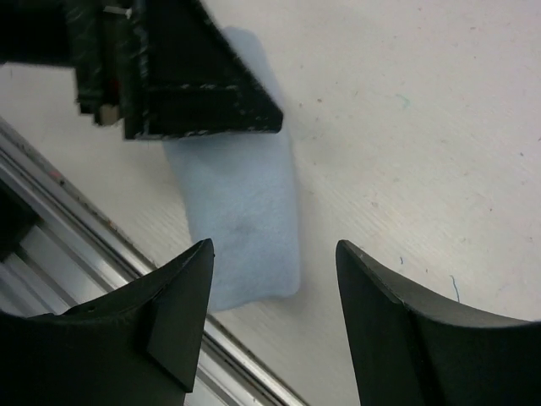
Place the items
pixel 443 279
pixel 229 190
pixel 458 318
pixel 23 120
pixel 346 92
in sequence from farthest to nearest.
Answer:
pixel 23 120, pixel 346 92, pixel 443 279, pixel 229 190, pixel 458 318

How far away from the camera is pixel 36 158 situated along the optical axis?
29.0cm

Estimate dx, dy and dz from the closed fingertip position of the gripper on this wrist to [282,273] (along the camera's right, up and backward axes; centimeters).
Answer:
(0.5, -2.6, -7.6)

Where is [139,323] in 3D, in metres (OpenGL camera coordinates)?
(-0.029, -0.024, -0.070)

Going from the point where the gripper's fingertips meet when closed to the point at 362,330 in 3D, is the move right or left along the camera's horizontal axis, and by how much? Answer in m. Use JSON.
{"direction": "right", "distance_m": 0.028}

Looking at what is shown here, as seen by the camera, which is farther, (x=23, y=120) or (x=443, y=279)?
(x=23, y=120)

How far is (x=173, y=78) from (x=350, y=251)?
0.359 feet

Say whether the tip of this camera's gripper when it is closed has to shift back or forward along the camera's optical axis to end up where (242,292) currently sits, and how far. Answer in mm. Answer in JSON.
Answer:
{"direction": "forward", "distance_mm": 73}

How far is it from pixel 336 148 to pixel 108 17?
17.8cm

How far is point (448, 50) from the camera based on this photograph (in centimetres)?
26.3

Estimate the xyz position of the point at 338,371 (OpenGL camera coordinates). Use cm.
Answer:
(4.6, -12.2, -24.7)

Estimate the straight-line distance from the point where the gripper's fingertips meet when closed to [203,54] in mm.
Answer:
96

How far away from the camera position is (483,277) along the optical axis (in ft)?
0.800

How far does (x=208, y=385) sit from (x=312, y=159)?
192mm

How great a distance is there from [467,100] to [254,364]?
263mm

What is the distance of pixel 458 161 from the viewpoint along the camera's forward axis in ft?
0.832

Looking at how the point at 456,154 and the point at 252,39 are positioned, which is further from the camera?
the point at 252,39

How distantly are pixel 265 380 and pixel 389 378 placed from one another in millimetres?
195

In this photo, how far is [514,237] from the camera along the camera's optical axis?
9.62 inches

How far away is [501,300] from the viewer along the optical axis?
241 mm

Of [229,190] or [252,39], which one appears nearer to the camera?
[229,190]

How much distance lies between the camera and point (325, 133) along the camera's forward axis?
0.874ft

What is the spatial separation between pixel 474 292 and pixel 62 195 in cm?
34.1

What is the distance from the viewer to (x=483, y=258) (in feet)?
0.804

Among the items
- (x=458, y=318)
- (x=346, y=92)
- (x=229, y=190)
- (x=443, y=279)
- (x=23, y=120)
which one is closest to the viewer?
(x=458, y=318)

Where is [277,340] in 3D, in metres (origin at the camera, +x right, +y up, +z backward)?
(0.000, -0.101, -0.254)

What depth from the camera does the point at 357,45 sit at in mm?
271
